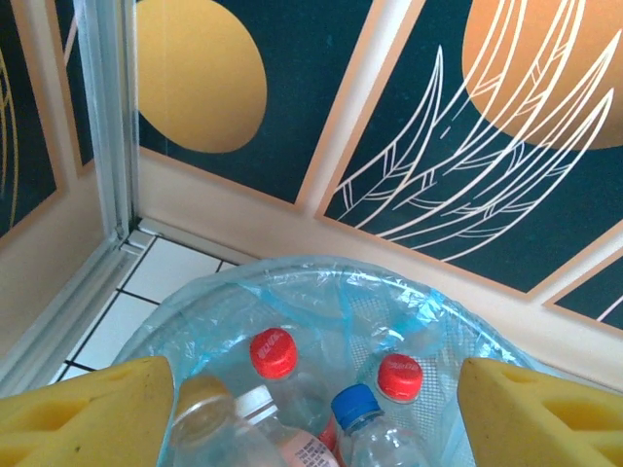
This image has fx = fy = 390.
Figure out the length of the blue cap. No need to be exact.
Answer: 0.03 m
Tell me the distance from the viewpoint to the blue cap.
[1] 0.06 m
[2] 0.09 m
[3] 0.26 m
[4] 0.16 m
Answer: 3
